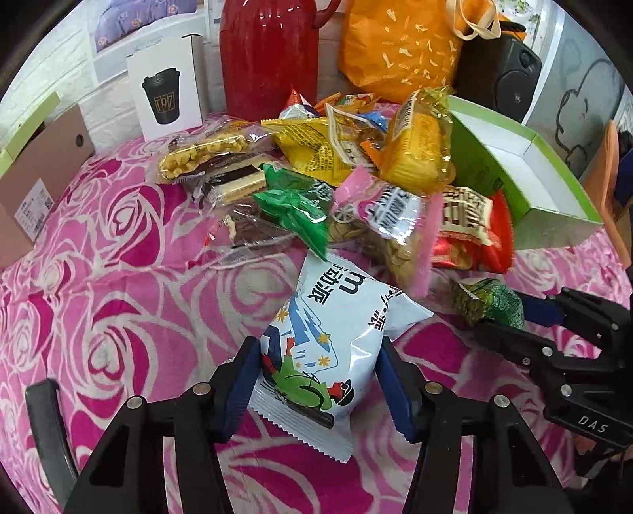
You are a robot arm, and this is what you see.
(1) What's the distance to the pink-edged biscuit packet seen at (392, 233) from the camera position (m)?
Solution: 0.129
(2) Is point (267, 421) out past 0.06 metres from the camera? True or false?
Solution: True.
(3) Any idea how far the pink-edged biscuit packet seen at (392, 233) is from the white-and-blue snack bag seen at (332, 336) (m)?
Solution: 0.067
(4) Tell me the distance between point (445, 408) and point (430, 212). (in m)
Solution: 0.124
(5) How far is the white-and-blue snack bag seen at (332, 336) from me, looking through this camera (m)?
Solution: 0.101
